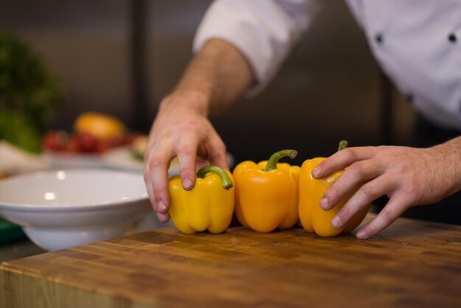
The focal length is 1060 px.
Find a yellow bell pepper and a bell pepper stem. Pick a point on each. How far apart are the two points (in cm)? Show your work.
Yellow bell pepper: at (314, 198), depth ≈ 121.6 cm
Bell pepper stem: at (218, 172), depth ≈ 122.6 cm
Gap across the image ≈ 11.4 cm
Depth gap = 122.6 − 121.6 = 1.0 cm
Distance = √(gap across the image² + depth gap²) = √(11.4² + 1.0²) = 11.4 cm
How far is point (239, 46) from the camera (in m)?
1.603
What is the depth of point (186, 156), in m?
1.241
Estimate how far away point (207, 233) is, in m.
1.241
